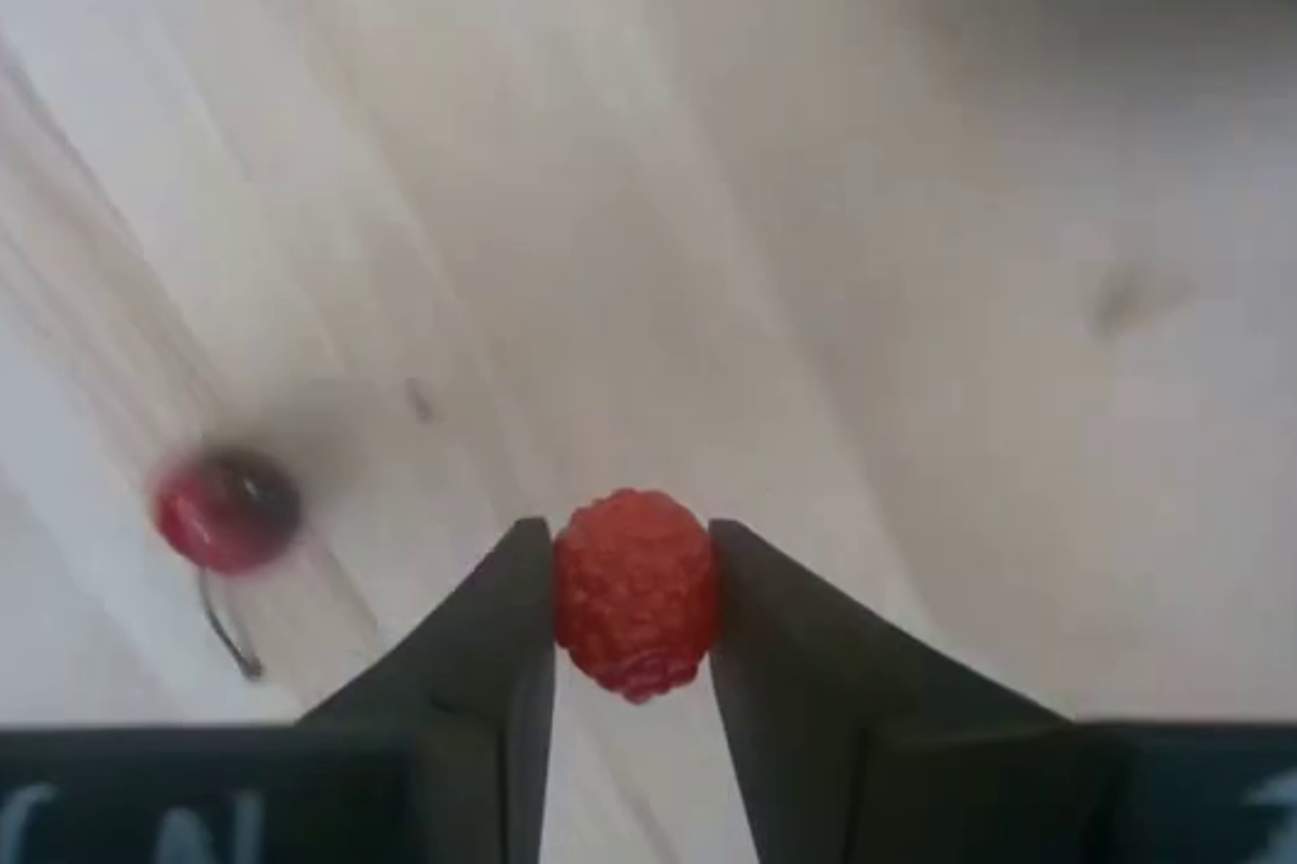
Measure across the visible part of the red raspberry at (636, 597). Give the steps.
Actual size: about 2.6 cm
Endpoints: (636, 490), (636, 702)
Apparent size = 702 - 490 = 212 px
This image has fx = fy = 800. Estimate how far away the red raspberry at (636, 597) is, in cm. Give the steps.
Distance = focal length * actual size / apparent size = 800 * 2.6 / 212 = 9.8 cm
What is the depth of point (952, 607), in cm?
15.3
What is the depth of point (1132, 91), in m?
0.128
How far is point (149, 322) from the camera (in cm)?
14.1
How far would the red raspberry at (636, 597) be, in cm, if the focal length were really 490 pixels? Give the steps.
Distance = focal length * actual size / apparent size = 490 * 2.6 / 212 = 6.0 cm
